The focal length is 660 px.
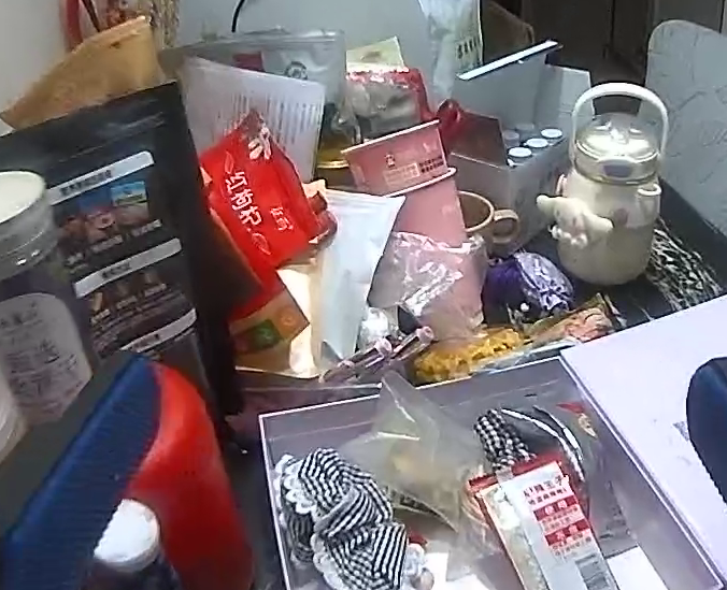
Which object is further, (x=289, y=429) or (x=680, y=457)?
(x=289, y=429)

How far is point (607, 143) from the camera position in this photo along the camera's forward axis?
0.564m

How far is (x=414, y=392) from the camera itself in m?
0.418

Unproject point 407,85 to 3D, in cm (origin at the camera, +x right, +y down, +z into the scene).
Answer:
(5.3, -26.2, 79.7)

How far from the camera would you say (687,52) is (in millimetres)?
818

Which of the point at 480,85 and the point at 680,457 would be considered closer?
the point at 680,457

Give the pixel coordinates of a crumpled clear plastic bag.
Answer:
(411, 431)

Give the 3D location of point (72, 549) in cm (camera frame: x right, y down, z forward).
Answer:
(-4.2, 3.8, 8.4)

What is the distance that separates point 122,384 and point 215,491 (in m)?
0.253

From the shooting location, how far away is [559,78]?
2.482 ft

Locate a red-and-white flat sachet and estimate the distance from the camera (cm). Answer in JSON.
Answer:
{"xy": [561, 549], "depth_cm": 35.8}

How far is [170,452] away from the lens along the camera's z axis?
0.302 m

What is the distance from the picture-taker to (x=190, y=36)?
0.980 meters

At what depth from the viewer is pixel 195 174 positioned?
0.386 m

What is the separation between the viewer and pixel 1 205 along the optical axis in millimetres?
239

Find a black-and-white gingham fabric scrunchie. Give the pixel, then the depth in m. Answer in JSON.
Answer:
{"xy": [352, 517], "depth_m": 0.353}

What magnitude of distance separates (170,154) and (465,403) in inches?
10.49

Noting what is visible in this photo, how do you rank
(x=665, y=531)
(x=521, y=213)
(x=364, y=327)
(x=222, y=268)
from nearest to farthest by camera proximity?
(x=665, y=531)
(x=222, y=268)
(x=364, y=327)
(x=521, y=213)

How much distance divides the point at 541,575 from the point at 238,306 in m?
0.255

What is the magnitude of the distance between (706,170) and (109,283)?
75.1 cm
